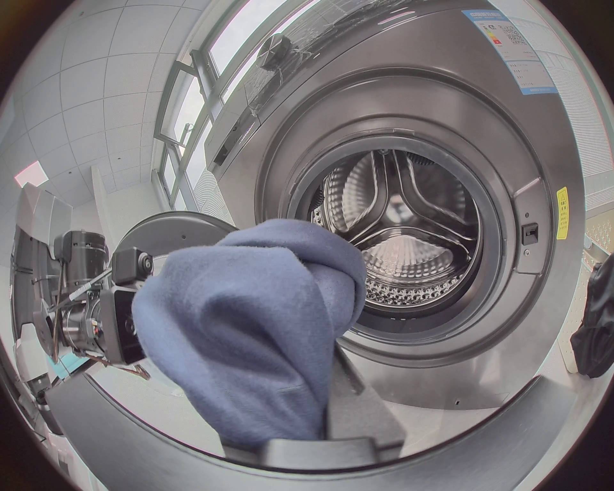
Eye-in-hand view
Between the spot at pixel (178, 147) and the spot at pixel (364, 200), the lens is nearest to the spot at pixel (364, 200).
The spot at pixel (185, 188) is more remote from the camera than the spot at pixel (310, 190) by one thousand nine hundred fifty-six millimetres.
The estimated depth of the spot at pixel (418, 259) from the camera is four hundred twenty-seven millimetres.
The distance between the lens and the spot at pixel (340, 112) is one hundred sixty-two millimetres.
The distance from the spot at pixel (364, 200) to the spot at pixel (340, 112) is three hundred forty-eight millimetres.
